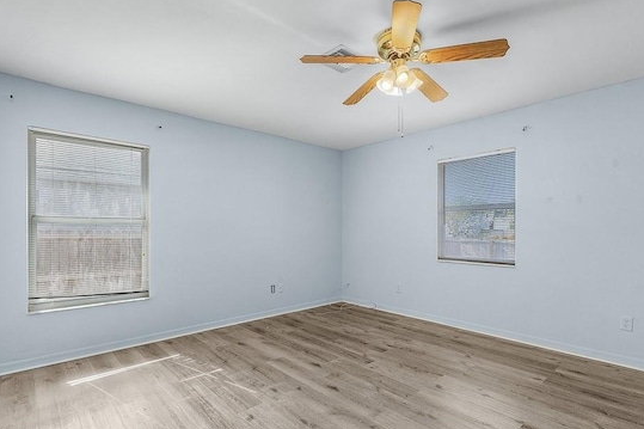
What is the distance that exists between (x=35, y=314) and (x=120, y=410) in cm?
148

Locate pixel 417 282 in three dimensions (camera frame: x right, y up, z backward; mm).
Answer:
(1329, -947, -4489)

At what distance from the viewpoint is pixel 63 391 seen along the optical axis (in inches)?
101

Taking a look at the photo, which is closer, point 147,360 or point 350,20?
point 350,20

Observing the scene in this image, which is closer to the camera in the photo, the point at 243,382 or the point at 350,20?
the point at 350,20

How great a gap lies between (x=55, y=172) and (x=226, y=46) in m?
2.15

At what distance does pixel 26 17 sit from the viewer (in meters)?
2.23

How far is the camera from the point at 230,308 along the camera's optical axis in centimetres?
429

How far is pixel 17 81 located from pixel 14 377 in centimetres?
249

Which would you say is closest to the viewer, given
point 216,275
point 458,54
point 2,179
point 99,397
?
point 458,54

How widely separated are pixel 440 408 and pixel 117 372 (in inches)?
104

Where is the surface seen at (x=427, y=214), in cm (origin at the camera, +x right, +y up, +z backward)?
(143, -1, -443)

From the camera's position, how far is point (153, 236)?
12.3ft

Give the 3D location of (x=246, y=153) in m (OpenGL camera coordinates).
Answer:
(-0.99, 0.80, -4.57)

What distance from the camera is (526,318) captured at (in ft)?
11.2

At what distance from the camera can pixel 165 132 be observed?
12.8ft

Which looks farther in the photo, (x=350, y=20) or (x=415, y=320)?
(x=415, y=320)

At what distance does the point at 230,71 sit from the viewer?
113 inches

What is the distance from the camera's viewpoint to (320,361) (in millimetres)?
3046

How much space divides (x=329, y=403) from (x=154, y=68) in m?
2.94

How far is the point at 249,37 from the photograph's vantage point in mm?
2363

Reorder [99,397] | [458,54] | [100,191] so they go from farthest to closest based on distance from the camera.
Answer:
[100,191] → [99,397] → [458,54]

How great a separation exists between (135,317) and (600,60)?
4.85 metres
